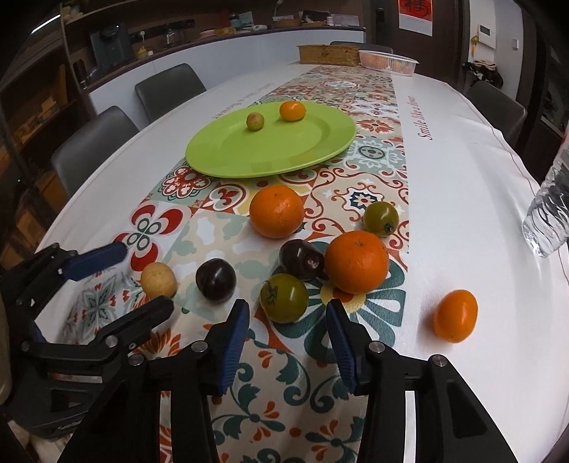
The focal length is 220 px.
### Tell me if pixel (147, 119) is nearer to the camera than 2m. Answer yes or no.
yes

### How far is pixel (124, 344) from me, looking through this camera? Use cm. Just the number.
8.0

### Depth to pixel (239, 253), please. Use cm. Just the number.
16.6

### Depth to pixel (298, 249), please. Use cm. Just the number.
13.1

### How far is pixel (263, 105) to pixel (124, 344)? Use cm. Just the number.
37.0

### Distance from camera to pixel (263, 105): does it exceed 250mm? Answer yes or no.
yes

